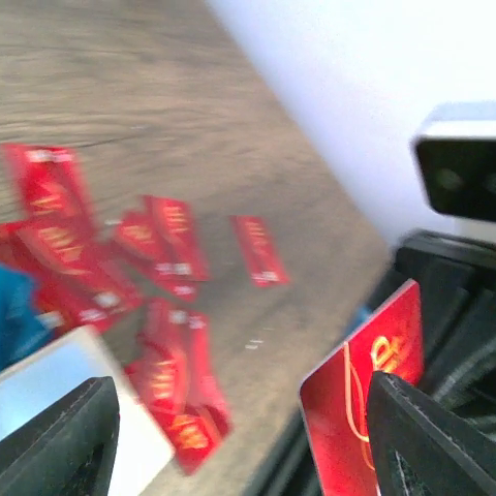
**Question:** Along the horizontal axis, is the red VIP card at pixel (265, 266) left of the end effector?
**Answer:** no

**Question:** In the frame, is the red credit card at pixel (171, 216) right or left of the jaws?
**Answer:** left

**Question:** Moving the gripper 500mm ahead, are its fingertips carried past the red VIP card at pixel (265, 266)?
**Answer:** yes

